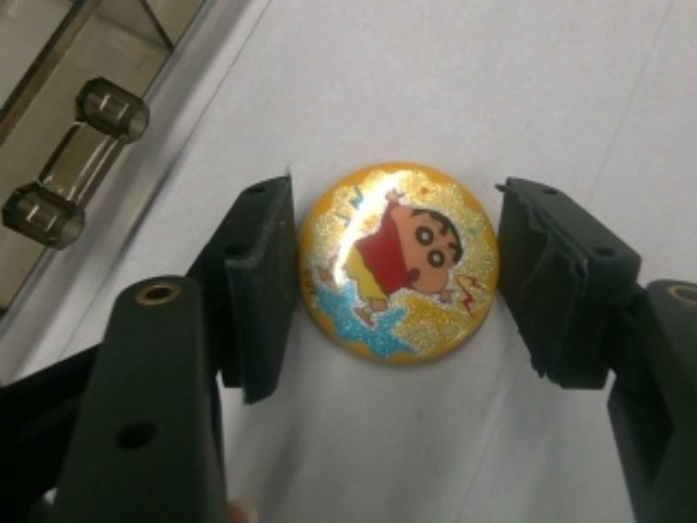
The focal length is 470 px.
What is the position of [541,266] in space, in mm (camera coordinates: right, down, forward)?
(33, 1, 80)

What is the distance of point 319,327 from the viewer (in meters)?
0.10

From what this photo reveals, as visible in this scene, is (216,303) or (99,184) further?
(99,184)

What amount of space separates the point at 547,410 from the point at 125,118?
0.347 ft

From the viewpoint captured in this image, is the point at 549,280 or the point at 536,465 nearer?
the point at 549,280

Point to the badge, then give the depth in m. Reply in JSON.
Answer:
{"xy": [399, 262], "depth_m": 0.098}

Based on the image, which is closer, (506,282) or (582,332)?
(582,332)

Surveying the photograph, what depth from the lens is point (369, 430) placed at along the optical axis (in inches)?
3.88

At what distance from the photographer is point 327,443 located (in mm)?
98

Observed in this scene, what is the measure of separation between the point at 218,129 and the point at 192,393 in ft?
0.24

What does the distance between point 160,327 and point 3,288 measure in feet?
0.19

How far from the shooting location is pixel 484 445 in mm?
98

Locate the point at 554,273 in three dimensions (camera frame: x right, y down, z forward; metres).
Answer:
(0.034, 0.002, 0.076)

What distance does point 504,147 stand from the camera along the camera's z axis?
10.9 cm

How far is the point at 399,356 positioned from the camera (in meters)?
0.10

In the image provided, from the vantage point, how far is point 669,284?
0.07 meters

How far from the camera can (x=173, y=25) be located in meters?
0.11

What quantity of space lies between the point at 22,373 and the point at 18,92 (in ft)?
0.19
